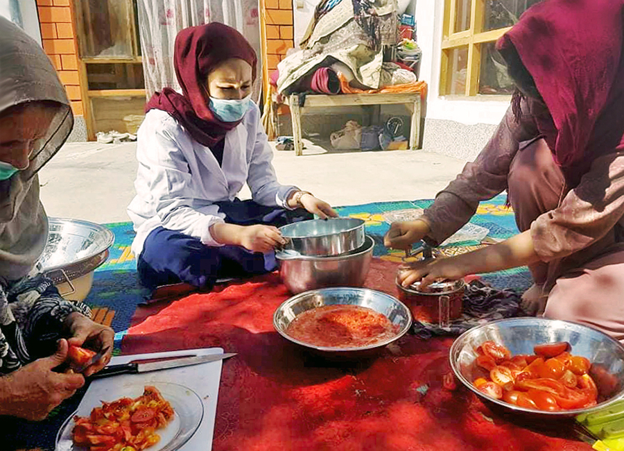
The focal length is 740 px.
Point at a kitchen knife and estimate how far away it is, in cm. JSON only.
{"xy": [158, 365], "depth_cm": 147.4}
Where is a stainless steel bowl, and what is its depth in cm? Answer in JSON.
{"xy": [349, 299], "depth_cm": 167.4}
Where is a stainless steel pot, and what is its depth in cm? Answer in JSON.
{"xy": [325, 269], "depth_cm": 171.7}
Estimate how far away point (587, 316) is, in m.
1.523
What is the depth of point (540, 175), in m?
1.643
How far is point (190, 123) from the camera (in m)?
1.981
